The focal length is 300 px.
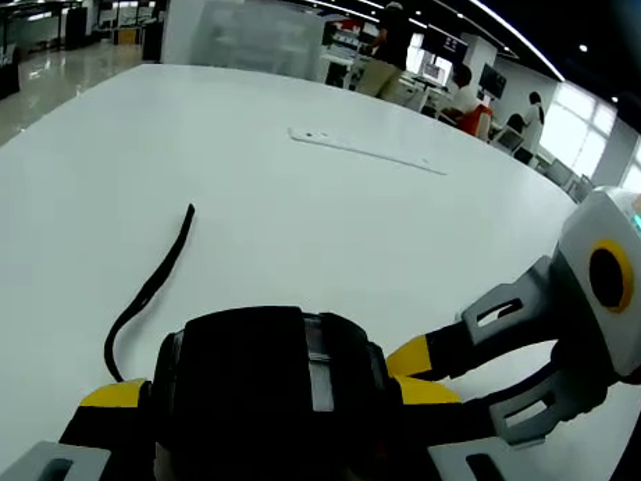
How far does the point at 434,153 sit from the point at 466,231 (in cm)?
30.6

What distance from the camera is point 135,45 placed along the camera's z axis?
3.816 m

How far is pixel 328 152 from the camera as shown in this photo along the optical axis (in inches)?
16.09

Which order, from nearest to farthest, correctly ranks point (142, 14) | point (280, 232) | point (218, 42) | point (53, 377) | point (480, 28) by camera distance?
point (53, 377) → point (280, 232) → point (218, 42) → point (142, 14) → point (480, 28)

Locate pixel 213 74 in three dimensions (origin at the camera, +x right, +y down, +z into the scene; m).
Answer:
(-0.278, -0.453, 0.670)

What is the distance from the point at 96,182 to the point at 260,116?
0.305 m

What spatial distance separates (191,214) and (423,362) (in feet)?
0.643

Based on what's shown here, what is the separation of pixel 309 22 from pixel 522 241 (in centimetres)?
101.3

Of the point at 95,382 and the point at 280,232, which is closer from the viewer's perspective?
the point at 95,382

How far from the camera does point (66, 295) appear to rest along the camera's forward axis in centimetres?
13.5

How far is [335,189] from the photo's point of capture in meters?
0.327

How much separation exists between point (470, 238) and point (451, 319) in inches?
6.27

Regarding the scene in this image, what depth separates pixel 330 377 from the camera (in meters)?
0.073

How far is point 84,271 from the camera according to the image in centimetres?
15.3

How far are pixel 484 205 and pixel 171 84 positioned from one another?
676 mm

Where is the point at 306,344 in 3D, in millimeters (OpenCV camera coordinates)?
(-3, 28, 77)

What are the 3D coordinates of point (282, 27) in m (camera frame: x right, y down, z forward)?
(-0.113, -0.787, 0.877)

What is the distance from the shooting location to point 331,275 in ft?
0.733

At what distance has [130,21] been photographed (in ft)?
11.539

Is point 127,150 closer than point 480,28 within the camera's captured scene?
Yes

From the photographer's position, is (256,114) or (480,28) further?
(480,28)

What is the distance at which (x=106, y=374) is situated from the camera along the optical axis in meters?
0.114

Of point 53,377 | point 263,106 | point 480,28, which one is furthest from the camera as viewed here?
point 480,28
